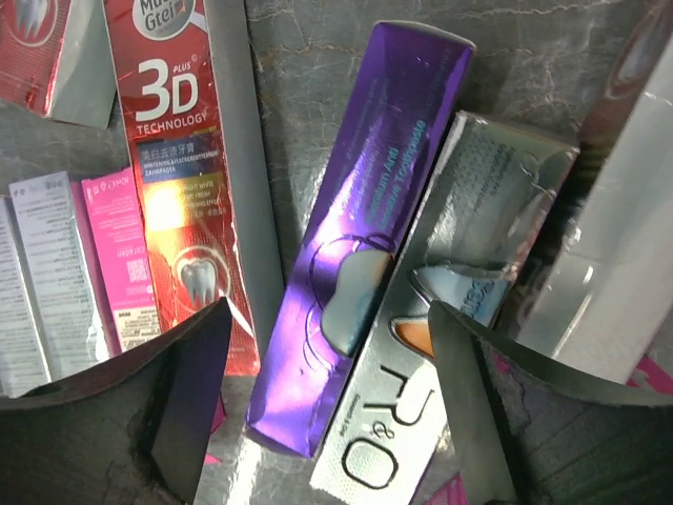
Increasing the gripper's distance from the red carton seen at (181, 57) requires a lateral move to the right.
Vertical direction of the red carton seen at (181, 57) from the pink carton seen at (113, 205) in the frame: up
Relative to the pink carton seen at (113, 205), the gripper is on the right.
